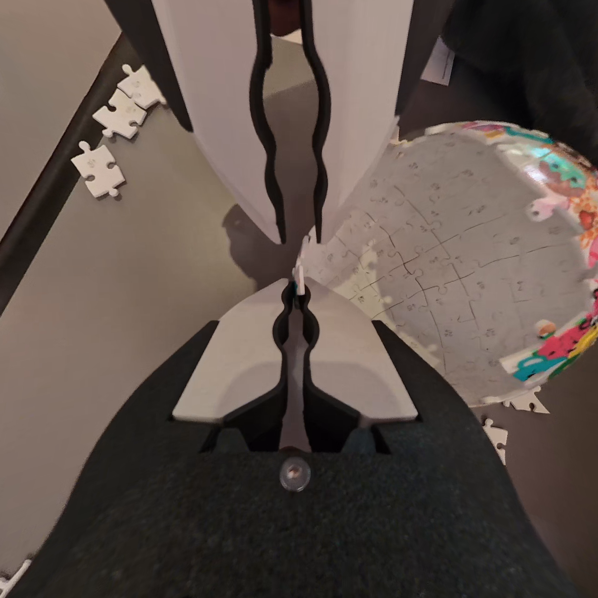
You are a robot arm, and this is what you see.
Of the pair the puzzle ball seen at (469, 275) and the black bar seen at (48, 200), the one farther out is the black bar.
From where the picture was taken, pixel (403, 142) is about 11.0 centimetres away.
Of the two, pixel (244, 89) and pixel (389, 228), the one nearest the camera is pixel (244, 89).
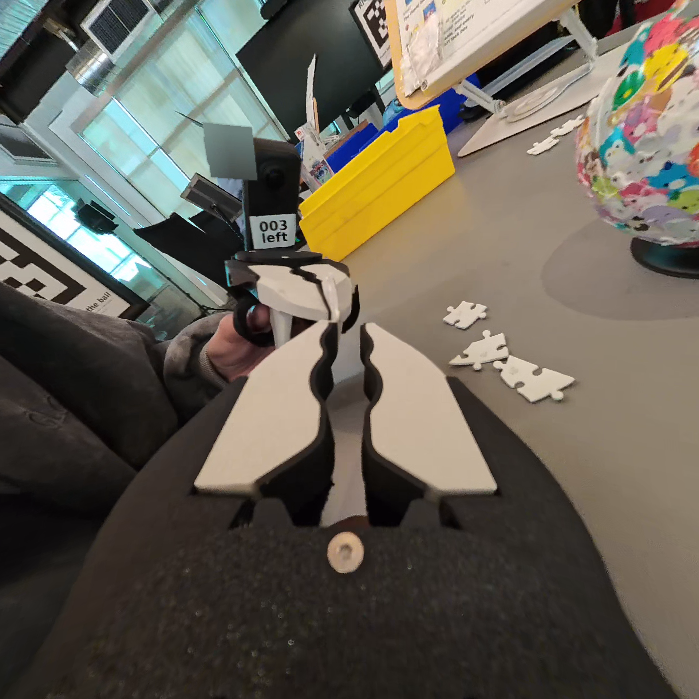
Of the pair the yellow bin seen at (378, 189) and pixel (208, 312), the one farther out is pixel (208, 312).
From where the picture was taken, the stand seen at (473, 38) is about 40.2 centimetres away.
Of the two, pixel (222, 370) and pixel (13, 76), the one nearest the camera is pixel (222, 370).
